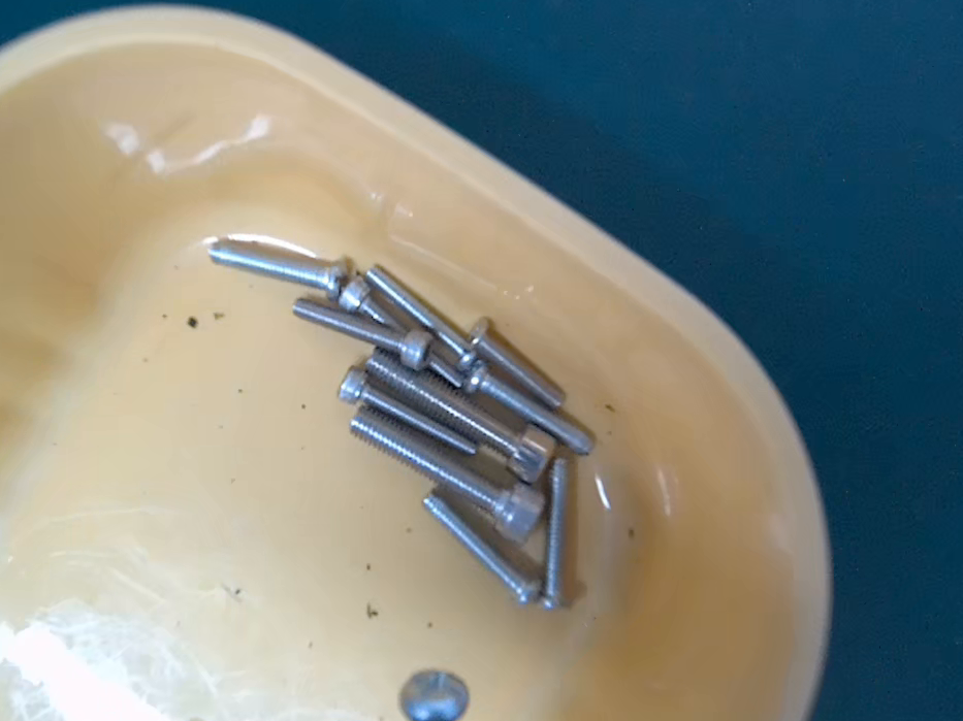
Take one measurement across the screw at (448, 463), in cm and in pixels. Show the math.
True size ≈ 4.3 cm
Edges: (388, 422), (536, 522)
Size in pixels = √((536 − 388)² + (522 − 422)²) = 179 px
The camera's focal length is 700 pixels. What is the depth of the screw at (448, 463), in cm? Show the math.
Depth = focal length × true size / size in pixels = 700 × 4.3 / 179 = 16.8 cm
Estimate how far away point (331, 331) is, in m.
0.177
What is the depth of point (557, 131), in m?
0.186
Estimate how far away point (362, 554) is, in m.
0.172
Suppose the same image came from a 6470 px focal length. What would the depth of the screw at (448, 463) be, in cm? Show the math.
Depth = focal length × true size / size in pixels = 6470 × 4.3 / 179 = 155.4 cm
